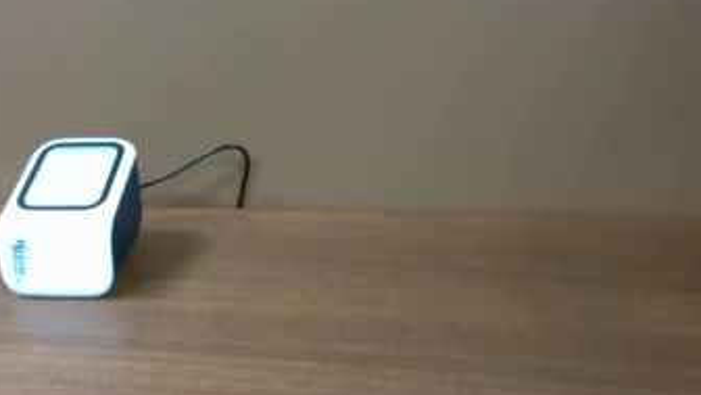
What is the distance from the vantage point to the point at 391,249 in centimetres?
56.4

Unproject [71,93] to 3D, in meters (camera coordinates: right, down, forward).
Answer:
(-0.259, -0.097, 0.608)

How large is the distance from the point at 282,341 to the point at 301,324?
23 mm

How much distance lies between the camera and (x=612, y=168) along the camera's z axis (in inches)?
24.16

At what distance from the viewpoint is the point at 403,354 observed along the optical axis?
0.432 metres

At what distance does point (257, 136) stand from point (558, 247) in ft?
0.899

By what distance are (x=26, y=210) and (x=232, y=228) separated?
179mm

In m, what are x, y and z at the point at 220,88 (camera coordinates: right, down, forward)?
(-0.118, -0.097, 0.600)

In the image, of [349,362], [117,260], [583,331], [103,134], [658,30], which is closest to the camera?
[349,362]

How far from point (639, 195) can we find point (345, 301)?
0.299m

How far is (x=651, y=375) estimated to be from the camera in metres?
0.417

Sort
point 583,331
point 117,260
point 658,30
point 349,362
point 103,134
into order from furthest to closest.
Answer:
point 103,134 > point 658,30 > point 117,260 > point 583,331 > point 349,362

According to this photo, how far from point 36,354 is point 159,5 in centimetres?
31.0

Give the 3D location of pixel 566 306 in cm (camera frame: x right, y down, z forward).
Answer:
(14.8, 7.6, 48.4)

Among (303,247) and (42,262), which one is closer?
(42,262)

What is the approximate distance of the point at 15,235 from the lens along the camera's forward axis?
18.54 inches

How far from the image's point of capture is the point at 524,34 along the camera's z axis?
0.571 meters

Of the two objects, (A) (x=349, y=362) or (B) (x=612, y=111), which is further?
(B) (x=612, y=111)

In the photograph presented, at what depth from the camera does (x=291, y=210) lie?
64.3 centimetres

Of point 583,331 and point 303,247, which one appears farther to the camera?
point 303,247

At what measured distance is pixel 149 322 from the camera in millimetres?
458

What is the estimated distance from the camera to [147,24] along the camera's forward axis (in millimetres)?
580

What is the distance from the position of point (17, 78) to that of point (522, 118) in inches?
17.99
